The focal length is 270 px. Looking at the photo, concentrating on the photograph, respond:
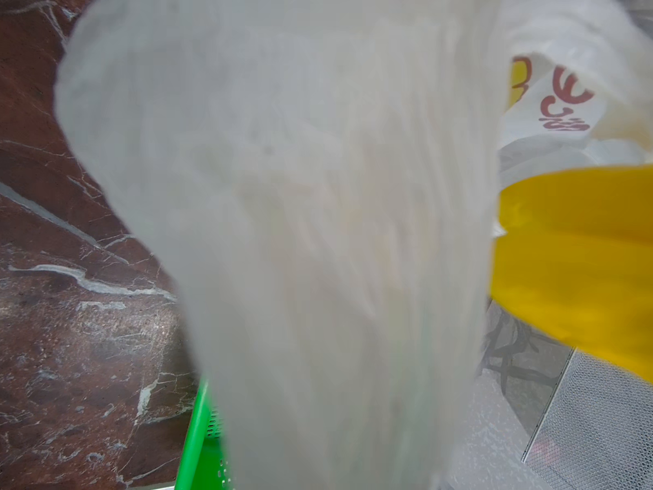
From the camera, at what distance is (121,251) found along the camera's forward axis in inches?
11.20

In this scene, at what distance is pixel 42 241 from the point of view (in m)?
0.255

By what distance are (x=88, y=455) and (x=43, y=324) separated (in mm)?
154

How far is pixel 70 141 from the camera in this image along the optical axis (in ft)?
0.805

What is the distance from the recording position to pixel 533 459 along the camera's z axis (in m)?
0.556

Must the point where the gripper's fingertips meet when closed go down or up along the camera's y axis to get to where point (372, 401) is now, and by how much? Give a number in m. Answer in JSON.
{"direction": "down", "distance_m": 0.042}

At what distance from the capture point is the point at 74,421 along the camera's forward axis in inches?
11.96

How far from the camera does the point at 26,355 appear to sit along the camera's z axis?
271 mm

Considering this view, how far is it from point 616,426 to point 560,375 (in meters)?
0.117

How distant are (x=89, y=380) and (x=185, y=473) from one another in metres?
0.134

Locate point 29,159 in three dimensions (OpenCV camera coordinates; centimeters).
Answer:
(-23.6, -6.4, 23.9)

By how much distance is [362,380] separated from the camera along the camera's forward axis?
0.174 m

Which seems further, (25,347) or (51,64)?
(25,347)

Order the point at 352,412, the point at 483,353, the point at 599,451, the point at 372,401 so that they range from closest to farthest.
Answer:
the point at 352,412, the point at 372,401, the point at 599,451, the point at 483,353

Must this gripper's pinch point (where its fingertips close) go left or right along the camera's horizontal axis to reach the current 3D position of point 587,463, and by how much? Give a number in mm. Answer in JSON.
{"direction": "right", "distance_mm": 534}

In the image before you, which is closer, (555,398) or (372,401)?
(372,401)

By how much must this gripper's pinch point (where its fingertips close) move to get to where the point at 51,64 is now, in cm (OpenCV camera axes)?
(-22.0, -18.1, 13.5)

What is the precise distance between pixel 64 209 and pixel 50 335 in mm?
112

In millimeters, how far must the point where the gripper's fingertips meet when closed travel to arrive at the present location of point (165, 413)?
353

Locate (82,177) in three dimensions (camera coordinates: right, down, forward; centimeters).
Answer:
(-21.1, -5.5, 25.7)

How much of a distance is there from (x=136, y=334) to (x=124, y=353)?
2.1 centimetres

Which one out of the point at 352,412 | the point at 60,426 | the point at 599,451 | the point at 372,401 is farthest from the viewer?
the point at 599,451

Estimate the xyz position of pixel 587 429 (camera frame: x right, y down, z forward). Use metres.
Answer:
(0.559, 0.369, 0.540)

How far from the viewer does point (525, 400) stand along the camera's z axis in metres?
0.662

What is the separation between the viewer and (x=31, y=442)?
0.291 m

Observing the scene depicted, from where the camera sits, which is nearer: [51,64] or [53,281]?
[51,64]

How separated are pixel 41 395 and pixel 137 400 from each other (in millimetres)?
79
